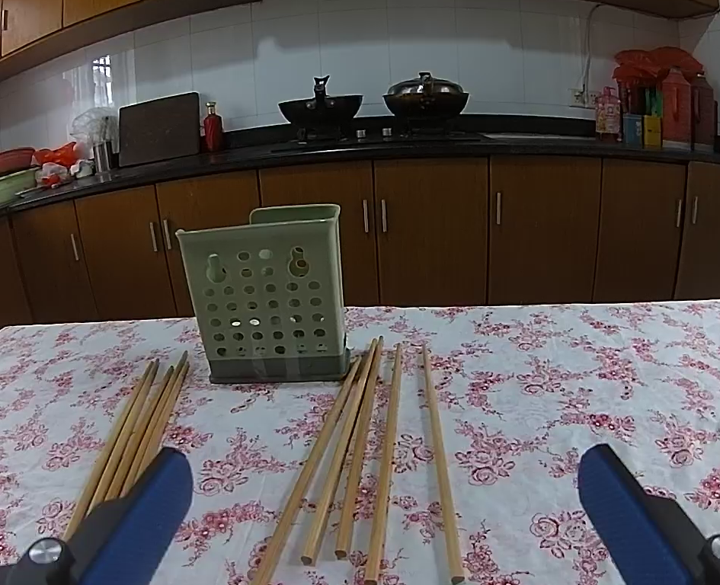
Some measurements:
**Question:** Between the spot at pixel x=50, y=11 and the spot at pixel x=290, y=214, what's closest to the camera?
**Answer:** the spot at pixel x=290, y=214

**Question:** Can you tell me whether the spot at pixel x=310, y=1 or the spot at pixel x=489, y=492 is closer to the camera?
**Answer:** the spot at pixel x=489, y=492

**Question:** Which is nearest the camera out of the spot at pixel x=36, y=231 and the spot at pixel x=556, y=496?
**Answer:** the spot at pixel x=556, y=496

**Question:** What's the as-the-crow-flies distance from the spot at pixel x=556, y=496 to the spot at pixel x=50, y=11?
**Answer:** approximately 2.34 m

**Question:** how far is it the spot at pixel x=290, y=214 to the spot at pixel x=310, y=1
**Answer:** approximately 1.84 m

**Question:** What is the distance between the camera and the spot at pixel x=257, y=71?
**Answer:** approximately 1.89 m

